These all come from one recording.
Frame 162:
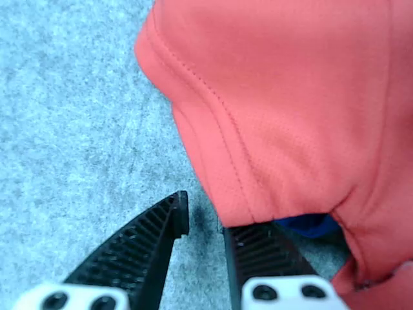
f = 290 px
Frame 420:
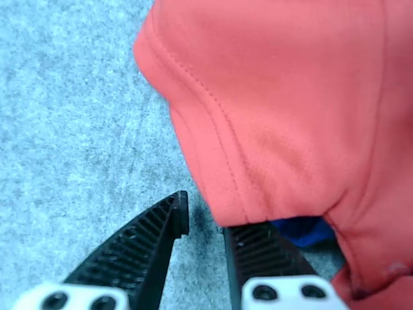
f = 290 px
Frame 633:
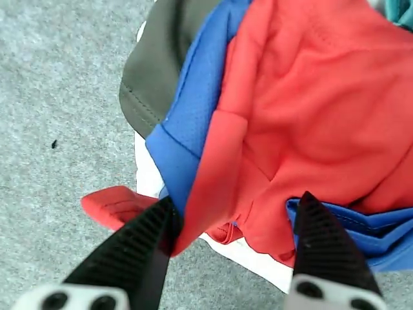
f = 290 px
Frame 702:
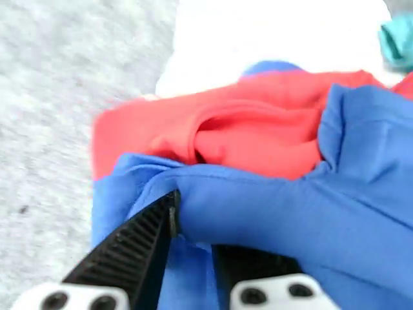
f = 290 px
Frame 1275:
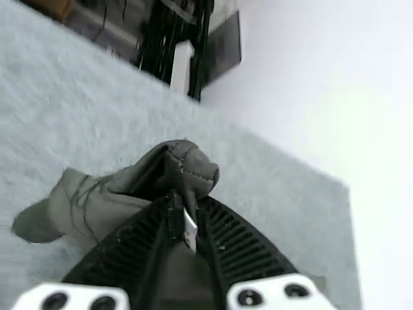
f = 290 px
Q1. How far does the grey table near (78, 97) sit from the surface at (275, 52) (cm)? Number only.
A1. 64.6

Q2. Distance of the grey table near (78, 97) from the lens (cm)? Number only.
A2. 35.4

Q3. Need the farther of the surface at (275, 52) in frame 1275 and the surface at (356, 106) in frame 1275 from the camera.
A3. surface at (275, 52) in frame 1275

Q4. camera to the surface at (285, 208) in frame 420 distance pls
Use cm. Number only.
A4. 8.9

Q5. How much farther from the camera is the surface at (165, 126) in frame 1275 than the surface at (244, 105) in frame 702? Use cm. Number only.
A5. 28.2

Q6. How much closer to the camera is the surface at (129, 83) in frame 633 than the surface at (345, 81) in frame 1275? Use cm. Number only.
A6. 49.7

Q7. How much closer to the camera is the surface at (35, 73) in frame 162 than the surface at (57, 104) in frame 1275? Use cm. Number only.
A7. 18.5

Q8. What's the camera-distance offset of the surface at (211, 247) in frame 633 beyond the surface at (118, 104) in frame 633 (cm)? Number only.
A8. 4.2

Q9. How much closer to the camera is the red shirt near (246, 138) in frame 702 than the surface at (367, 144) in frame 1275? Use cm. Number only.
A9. 48.0

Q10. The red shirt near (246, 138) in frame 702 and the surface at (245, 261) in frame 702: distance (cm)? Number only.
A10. 6.0

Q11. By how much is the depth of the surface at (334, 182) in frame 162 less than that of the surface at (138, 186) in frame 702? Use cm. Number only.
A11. 6.3

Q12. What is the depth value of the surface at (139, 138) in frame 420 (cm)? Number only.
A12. 13.9

